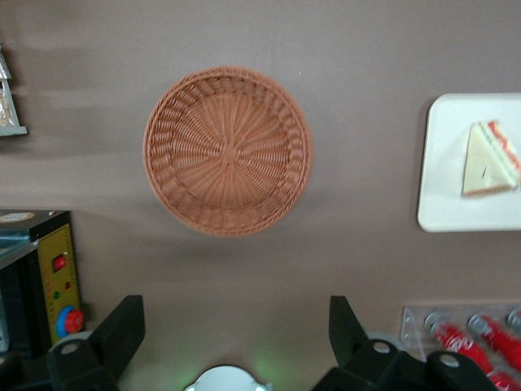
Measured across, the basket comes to two hundred ninety-one millimetres.
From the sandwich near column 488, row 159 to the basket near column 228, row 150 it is five hundred six millimetres.
